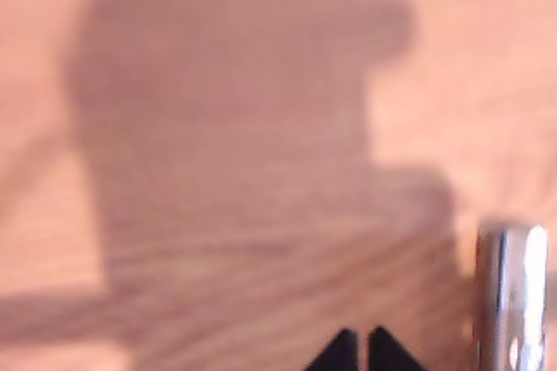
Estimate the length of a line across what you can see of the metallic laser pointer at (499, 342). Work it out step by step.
True size ≈ 1.8 cm
Endpoints: (474, 341), (545, 344)
Size in pixels = sqrt((545 - 474)^2 + (344 - 341)^2) = 71 px
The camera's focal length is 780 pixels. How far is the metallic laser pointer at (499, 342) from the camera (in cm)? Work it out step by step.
Depth = focal length * true size / size in pixels = 780 * 1.8 / 71 = 19.8 cm
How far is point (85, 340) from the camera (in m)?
0.211
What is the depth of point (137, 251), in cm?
21.5
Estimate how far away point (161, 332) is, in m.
0.213
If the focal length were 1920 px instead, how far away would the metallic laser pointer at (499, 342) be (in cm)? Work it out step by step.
Depth = focal length * true size / size in pixels = 1920 * 1.8 / 71 = 48.7 cm
